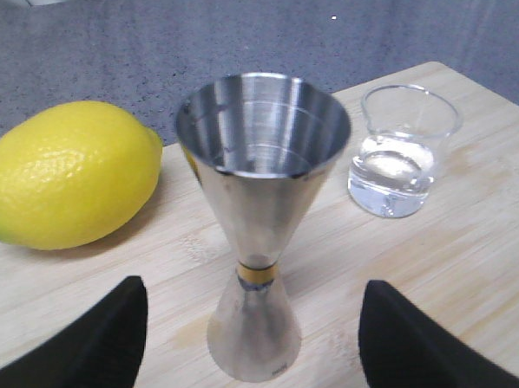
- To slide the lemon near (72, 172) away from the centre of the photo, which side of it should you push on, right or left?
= right
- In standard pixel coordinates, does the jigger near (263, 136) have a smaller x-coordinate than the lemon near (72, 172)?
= no
